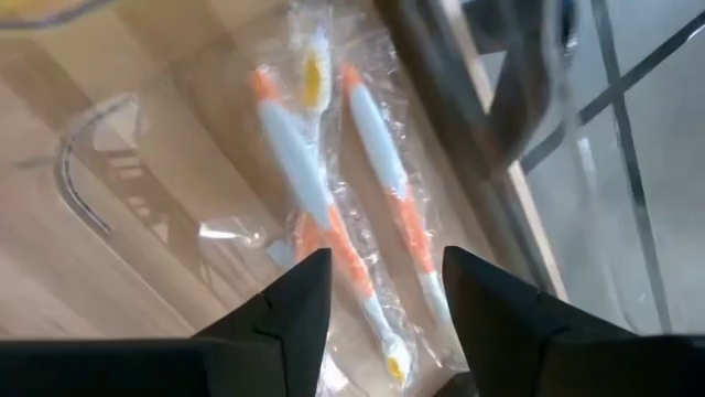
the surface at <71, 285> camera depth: 0.138 meters.
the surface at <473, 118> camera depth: 0.173 meters.
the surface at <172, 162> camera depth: 0.143 meters.
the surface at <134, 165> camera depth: 0.138 meters.
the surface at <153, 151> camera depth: 0.140 meters.
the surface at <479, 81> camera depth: 0.168 meters.
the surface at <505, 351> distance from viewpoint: 0.070 meters.
